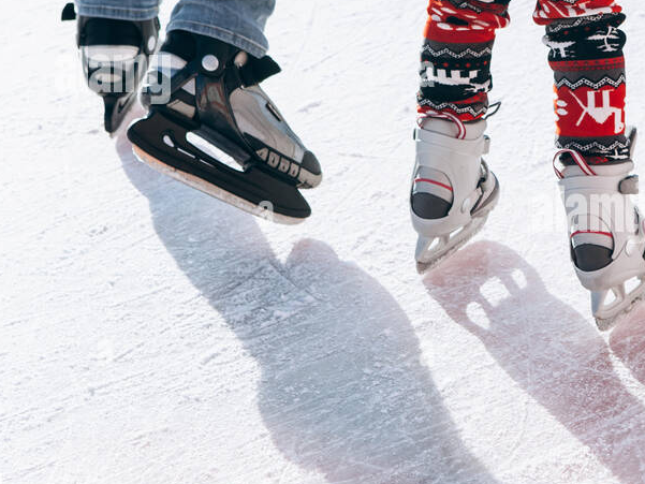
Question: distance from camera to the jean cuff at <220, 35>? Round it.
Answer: The jean cuff at <220, 35> sits about 2.7 m away.

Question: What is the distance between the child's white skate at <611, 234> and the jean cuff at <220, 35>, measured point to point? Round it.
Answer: Straight line: 0.6 m.

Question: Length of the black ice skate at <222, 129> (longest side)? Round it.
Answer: My estimate is 0.3 m.

